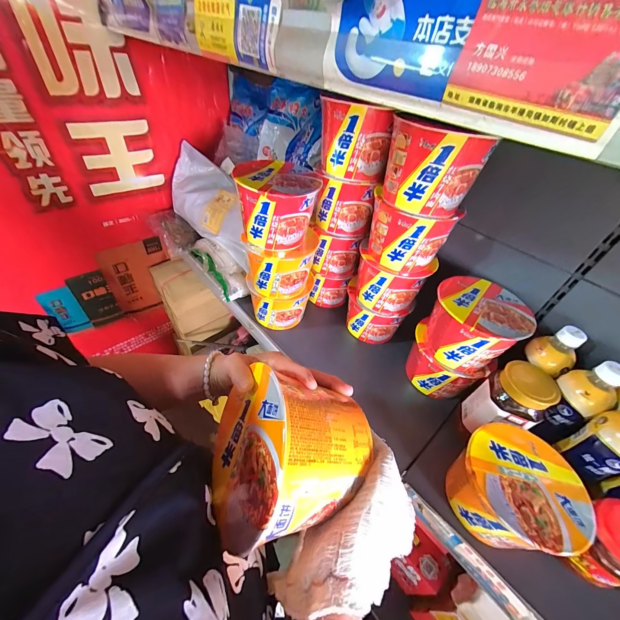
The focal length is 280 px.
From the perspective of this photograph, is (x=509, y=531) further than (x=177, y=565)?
Yes

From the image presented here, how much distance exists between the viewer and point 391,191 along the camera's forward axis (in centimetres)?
40.0

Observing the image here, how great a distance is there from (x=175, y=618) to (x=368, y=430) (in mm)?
176

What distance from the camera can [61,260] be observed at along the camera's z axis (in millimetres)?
721

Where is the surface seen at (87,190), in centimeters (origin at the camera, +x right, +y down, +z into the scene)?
(-55.4, -29.6, 68.8)

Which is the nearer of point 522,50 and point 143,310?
point 522,50

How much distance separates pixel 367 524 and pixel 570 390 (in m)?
0.376

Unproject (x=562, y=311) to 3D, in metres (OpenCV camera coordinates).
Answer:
(0.387, 0.002, 0.425)

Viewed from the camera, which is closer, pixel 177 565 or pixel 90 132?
pixel 177 565

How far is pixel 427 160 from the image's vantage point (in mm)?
340

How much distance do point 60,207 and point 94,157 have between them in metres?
0.146

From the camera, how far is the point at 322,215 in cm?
53.6

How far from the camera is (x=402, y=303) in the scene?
0.526m

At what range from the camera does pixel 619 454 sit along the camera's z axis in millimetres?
345

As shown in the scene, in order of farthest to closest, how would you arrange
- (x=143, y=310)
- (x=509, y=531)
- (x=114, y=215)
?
(x=143, y=310), (x=114, y=215), (x=509, y=531)

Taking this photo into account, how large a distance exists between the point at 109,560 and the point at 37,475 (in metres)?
0.058

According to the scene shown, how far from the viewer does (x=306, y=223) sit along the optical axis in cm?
47.8

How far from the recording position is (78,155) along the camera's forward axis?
643mm

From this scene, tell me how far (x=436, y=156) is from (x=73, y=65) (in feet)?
2.221

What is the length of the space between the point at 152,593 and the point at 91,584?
0.102 feet

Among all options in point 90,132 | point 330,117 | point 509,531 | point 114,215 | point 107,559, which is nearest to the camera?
point 107,559

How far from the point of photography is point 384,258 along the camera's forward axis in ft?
1.542

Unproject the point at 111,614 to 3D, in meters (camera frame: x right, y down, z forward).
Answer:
(-0.094, 0.144, 0.131)
